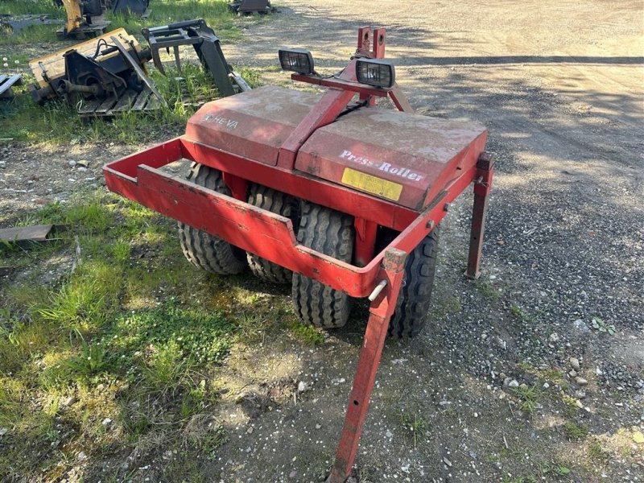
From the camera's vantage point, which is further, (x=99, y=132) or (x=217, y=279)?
(x=99, y=132)

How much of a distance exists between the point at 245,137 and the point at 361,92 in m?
0.74

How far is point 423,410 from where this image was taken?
2.62m

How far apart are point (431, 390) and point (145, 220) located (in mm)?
2915

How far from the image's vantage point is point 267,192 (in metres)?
3.08

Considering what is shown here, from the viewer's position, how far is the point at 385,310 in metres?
1.91

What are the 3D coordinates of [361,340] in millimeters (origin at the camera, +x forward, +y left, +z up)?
(3021, -259, -642)

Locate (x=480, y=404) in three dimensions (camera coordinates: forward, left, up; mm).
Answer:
(2676, -917, -940)

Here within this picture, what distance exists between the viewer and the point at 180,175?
16.3 ft

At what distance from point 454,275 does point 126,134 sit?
14.7 ft

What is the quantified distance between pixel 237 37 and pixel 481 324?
1069 centimetres

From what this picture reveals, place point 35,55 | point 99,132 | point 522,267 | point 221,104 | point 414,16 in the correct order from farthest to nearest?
point 414,16 → point 35,55 → point 99,132 → point 522,267 → point 221,104

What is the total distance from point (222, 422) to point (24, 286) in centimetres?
198

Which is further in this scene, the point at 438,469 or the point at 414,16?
the point at 414,16

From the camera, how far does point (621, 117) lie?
6.99 meters

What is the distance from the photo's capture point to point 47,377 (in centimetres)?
273

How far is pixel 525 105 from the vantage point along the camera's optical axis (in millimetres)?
7402

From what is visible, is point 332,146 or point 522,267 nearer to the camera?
point 332,146

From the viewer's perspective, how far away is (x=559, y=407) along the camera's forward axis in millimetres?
2670

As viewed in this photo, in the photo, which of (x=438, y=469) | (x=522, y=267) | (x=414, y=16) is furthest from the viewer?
(x=414, y=16)

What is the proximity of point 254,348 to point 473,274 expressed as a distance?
69.2 inches

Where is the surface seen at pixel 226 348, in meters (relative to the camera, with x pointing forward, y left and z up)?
(2.96, 0.61, -0.69)

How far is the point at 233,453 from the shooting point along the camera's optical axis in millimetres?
2398
